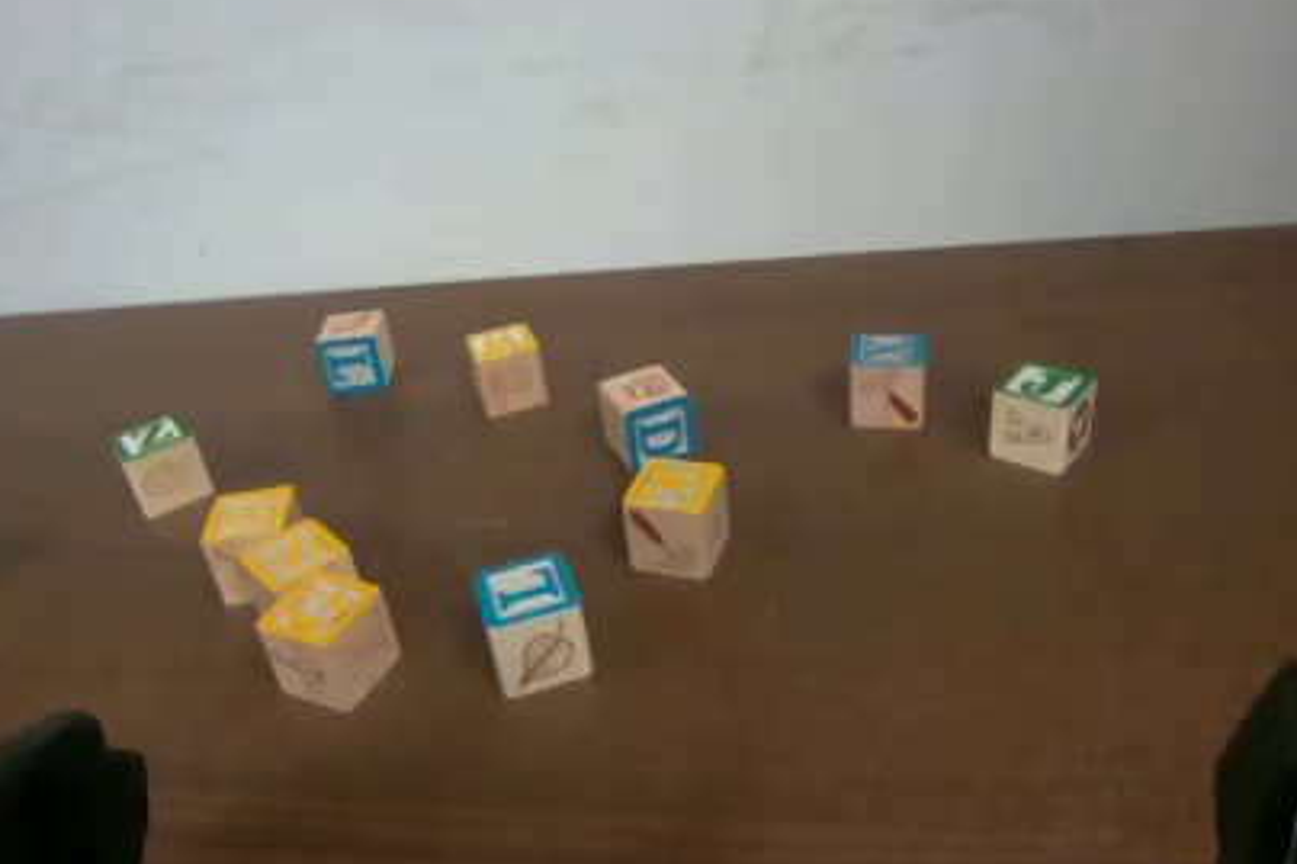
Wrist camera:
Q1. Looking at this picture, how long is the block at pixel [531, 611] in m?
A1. 0.041

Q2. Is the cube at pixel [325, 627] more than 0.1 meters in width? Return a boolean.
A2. false

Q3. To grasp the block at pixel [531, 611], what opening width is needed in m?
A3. 0.029

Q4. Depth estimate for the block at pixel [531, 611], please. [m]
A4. 0.329

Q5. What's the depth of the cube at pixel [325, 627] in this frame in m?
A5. 0.335

